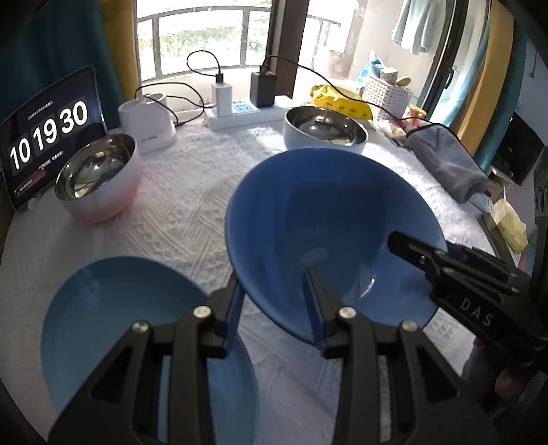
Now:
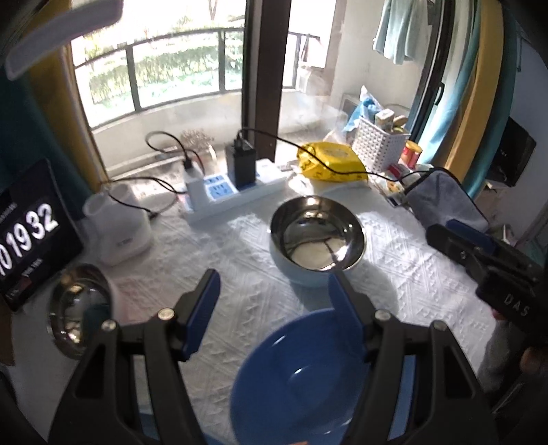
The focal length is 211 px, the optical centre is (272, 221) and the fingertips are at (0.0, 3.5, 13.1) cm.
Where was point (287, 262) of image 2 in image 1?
[299, 131]
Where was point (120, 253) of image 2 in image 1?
[143, 146]
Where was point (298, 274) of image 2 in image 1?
[308, 142]
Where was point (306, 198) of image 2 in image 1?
[317, 108]
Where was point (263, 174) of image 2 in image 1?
[281, 102]
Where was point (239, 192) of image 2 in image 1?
[259, 109]
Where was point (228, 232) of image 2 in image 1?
[246, 135]
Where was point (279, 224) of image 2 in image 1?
[294, 117]
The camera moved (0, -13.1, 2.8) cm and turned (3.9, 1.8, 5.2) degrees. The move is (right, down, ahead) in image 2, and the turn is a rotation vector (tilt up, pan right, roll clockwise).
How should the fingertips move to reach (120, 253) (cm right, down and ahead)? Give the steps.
In image 1: (143, 146)
Lens distortion: too large to triangulate
Depth: about 25.4 cm
Right of the camera: about -23.0 cm
Down from the camera: about 4.9 cm
From the fingertips = (right, down, depth) - fingertips = (-23.0, 4.9, 25.4) - (0.0, 3.5, 13.1) = (-23.0, 1.4, 12.3) cm
Between the fingers? no
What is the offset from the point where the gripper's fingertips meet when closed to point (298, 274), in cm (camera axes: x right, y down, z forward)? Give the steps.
In image 1: (308, 142)
Lens distortion: small
With the camera's turn undone = (308, 142) rotated by (-3.9, -1.8, -5.2) degrees = (294, 156)
Disparity in y = 156 - 274 = -118 px
Pixels from centre = 156 - 221 = -65 px
Depth = (focal length * move down - pixels from centre * move ahead) / disparity = (211 * (-13.1) - (-65) * 2.8) / (-118) = (-2764.1 - (-182)) / (-118) = -2582.1 / (-118) = 21.9 cm
Right of the camera: about 2.8 cm
Down from the camera: about 5.7 cm
From the fingertips = (right, down, depth) - fingertips = (2.8, 5.7, 21.9) - (0.0, 3.5, 13.1) = (2.8, 2.2, 8.8) cm
Between the fingers? no
